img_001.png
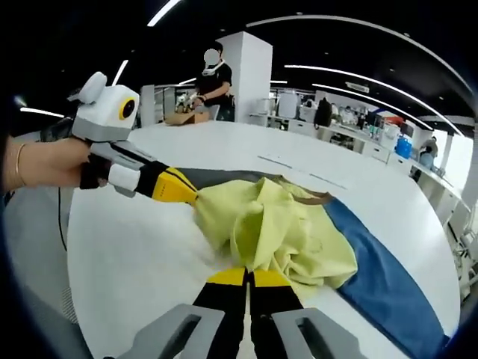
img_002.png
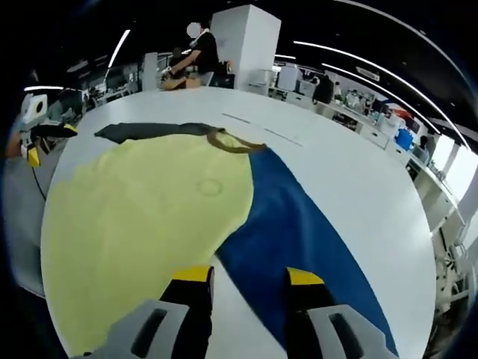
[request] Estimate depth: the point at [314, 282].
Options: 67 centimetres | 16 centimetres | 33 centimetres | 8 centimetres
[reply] 8 centimetres
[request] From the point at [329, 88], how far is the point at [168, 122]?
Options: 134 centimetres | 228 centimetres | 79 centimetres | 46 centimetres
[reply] 228 centimetres
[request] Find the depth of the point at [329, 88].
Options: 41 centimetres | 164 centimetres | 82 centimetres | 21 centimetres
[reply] 164 centimetres
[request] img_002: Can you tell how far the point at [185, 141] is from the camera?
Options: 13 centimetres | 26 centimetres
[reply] 26 centimetres
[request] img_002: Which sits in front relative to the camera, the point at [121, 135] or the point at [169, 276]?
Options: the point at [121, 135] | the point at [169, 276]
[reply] the point at [169, 276]
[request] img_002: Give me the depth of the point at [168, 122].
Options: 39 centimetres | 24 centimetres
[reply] 39 centimetres
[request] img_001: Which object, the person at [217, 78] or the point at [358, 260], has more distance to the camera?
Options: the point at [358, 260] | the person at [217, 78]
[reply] the person at [217, 78]
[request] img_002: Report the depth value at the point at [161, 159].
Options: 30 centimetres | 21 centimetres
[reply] 21 centimetres
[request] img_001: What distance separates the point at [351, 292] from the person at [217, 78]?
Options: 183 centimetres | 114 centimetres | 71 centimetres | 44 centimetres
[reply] 183 centimetres
